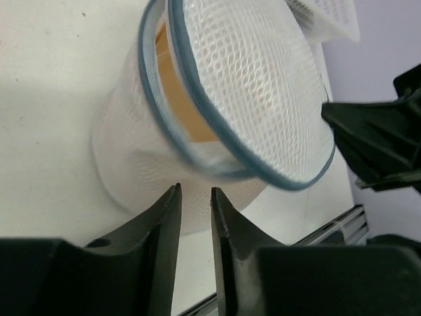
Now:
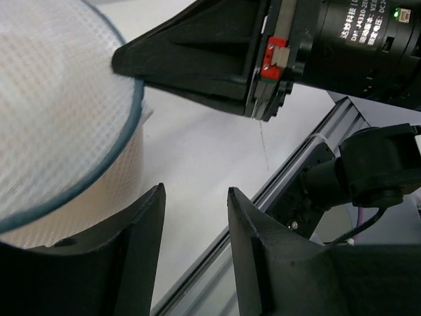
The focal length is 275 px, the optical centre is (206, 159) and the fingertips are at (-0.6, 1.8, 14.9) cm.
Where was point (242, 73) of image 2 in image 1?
[410, 160]
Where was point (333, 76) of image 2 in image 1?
out of view
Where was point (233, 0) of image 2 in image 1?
[397, 113]
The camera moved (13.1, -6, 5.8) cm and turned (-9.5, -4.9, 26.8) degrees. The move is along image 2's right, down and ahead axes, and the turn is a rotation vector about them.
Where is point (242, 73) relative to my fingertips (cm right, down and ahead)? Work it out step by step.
Same point in image 1: (410, 160)
Lens distortion: small
Without the rotation = (410, 160) rotated by (9.5, 4.9, -26.8) degrees = (423, 4)
Disparity in x = 423 - 242 = 181 px
Pixels from centre = 423 - 206 = 217 px
Depth = (focal length * move right - pixels from centre * move ahead) / disparity = (275 * 13.1 - 217 * 5.8) / 181 = (3602.5 - 1258.6) / 181 = 2343.9 / 181 = 12.9 cm
Right of the camera = (x - centre x) * depth / focal length = (242 - 206) * 12.9 / 275 = 1.7 cm
Down from the camera = (y - centre y) * depth / focal length = (73 - 159) * 12.9 / 275 = -4.0 cm
From the fingertips = (right, down, depth) - fingertips = (1.7, -4.0, 12.9) - (-0.6, 1.8, 14.9) = (2.3, -5.8, -2.0) cm
Between the fingers? no
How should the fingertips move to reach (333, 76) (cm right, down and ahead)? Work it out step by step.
Same point in image 1: out of view, so can't triangulate
Depth by eye ~ 14.4 cm
Right of the camera = (x - centre x) * depth / focal length = (333 - 206) * 14.4 / 275 = 6.7 cm
Down from the camera = (y - centre y) * depth / focal length = (76 - 159) * 14.4 / 275 = -4.3 cm
From the fingertips = (right, down, depth) - fingertips = (6.7, -4.3, 14.4) - (-0.6, 1.8, 14.9) = (7.3, -6.1, -0.5) cm
Between the fingers? no
